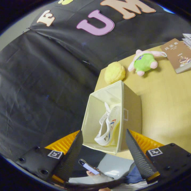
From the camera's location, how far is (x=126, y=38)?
0.608 m

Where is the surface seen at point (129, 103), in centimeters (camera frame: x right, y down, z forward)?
(11.9, 3.1, 28.4)

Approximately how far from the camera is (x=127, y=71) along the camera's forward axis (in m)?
0.567

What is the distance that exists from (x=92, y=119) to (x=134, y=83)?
0.334m

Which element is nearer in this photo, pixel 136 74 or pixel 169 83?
pixel 169 83

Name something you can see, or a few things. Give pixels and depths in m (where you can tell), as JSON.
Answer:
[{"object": "brown book", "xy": [179, 56]}, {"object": "phone", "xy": [88, 167]}, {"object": "tabletop", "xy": [171, 106], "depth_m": 0.250}, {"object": "yellow plush ball", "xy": [114, 72], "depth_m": 0.521}, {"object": "storage box", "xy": [131, 111], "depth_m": 0.277}]

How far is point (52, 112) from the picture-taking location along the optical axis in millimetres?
725

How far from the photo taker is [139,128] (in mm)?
286

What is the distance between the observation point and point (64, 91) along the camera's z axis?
2.732 ft

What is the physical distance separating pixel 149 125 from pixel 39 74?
0.978 meters

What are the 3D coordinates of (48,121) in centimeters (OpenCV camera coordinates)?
(-43.8, 26.3, 68.3)

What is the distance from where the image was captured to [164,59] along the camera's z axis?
36.5 cm

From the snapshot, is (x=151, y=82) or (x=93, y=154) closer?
(x=151, y=82)

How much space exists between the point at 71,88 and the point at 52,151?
0.850 m

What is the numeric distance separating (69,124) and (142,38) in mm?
1176

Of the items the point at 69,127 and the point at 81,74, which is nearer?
the point at 69,127

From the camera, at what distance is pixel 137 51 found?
1.626ft

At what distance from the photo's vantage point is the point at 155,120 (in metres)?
0.280
